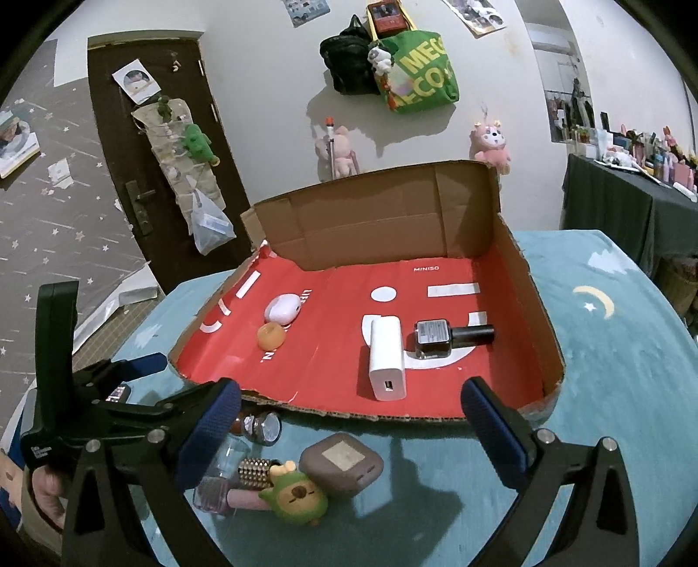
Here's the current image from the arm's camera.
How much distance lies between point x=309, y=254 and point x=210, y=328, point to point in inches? 7.7 in.
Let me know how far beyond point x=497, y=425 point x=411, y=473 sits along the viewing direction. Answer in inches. 3.5 in.
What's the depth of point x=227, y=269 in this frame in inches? 54.1 in.
